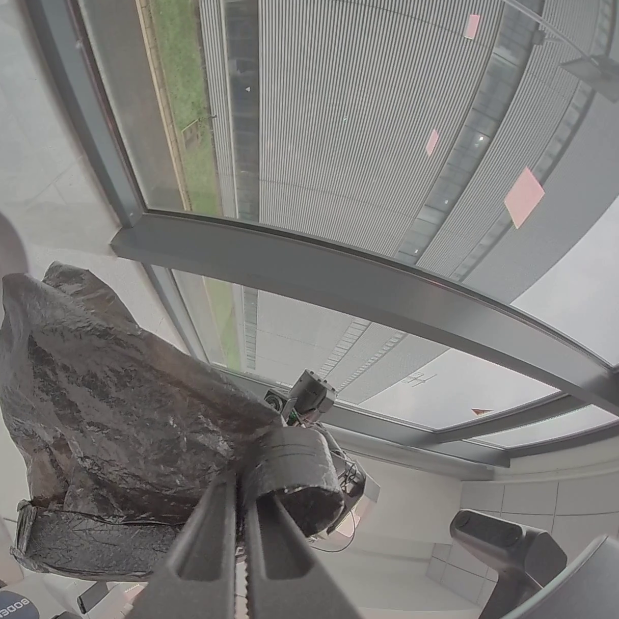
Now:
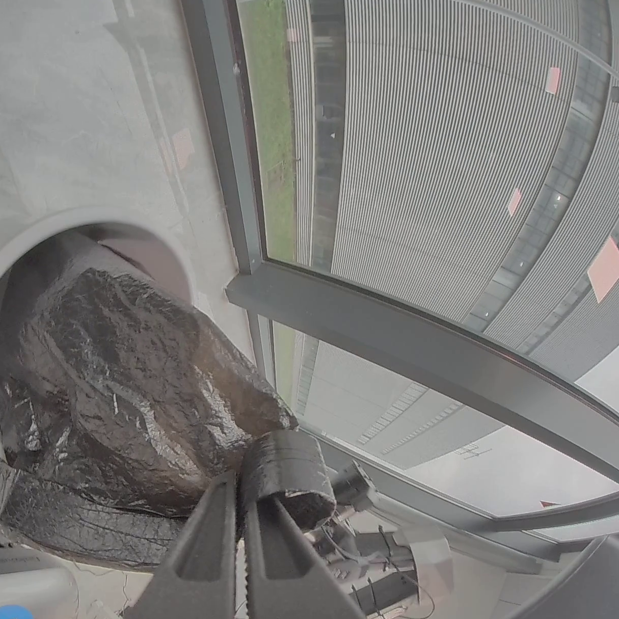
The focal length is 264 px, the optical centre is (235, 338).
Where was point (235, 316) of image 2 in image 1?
[131, 270]
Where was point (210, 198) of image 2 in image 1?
[74, 163]
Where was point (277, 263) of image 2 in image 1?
[163, 213]
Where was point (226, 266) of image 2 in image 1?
[106, 223]
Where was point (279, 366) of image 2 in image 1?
[197, 317]
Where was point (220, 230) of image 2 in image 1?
[91, 191]
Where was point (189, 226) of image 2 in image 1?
[56, 192]
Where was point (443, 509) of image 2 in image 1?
[384, 429]
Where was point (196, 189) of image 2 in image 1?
[58, 157]
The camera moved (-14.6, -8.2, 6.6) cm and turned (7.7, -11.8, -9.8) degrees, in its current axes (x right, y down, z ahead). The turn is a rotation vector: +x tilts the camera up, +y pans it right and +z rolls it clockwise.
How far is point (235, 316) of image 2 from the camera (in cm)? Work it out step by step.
In image 1: (131, 270)
Lens distortion: too large to triangulate
Depth by eye ~ 88.7 cm
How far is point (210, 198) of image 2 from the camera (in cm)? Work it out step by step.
In image 1: (74, 163)
Lens distortion: too large to triangulate
Depth by eye ~ 55.9 cm
